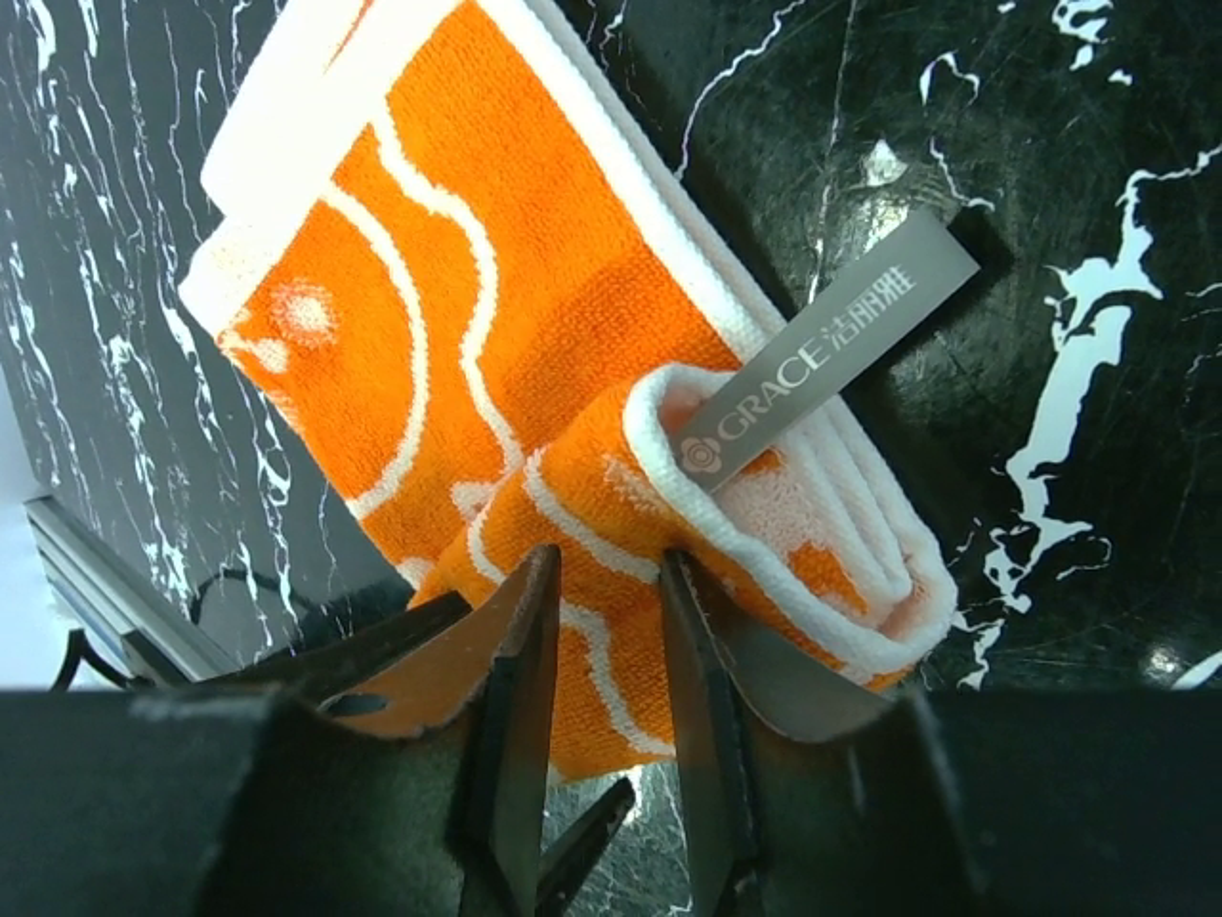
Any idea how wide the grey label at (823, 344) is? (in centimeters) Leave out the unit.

1.3

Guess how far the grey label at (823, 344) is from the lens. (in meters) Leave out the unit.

0.116

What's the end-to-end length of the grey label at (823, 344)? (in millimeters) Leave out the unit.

54

